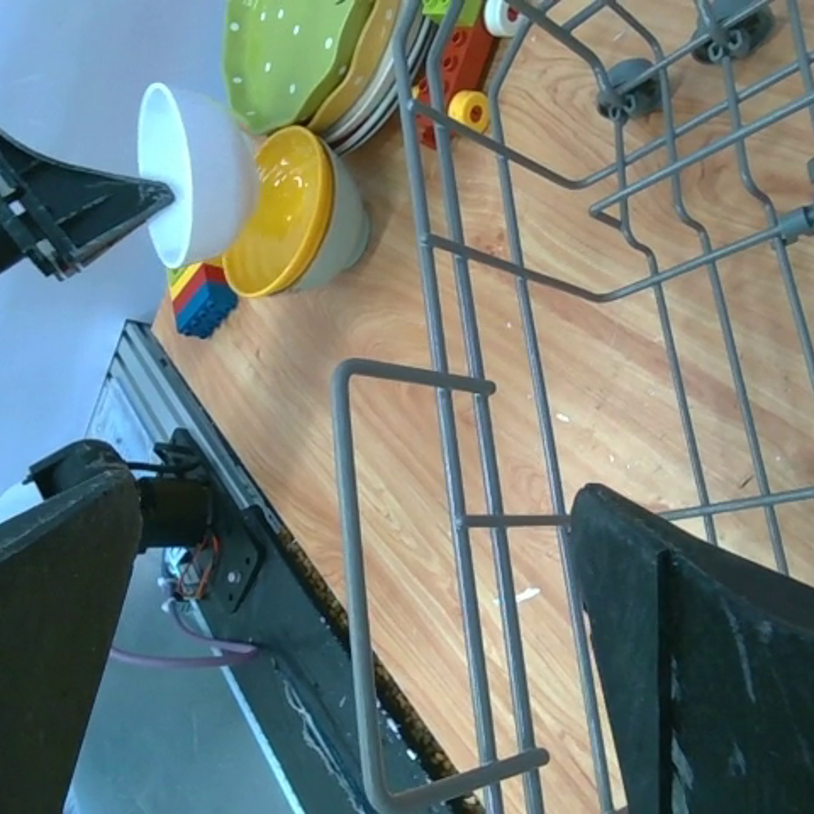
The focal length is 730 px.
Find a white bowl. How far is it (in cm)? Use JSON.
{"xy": [199, 170], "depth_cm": 41.0}
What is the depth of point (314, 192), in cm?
50.9
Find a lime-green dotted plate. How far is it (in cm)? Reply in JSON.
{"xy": [289, 51], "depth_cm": 54.8}
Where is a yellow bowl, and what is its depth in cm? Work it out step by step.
Position in the image: (297, 204)
Opposite edges: (258, 295), (311, 132)
Size in the image = sqrt((311 - 258)^2 + (295 - 132)^2) = 171 px
Real size ≈ 11.9 cm
Depth = focal length * real size / size in the image = 730 * 11.9 / 171 = 50.8 cm
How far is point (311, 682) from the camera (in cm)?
54.3
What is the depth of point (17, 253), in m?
0.46
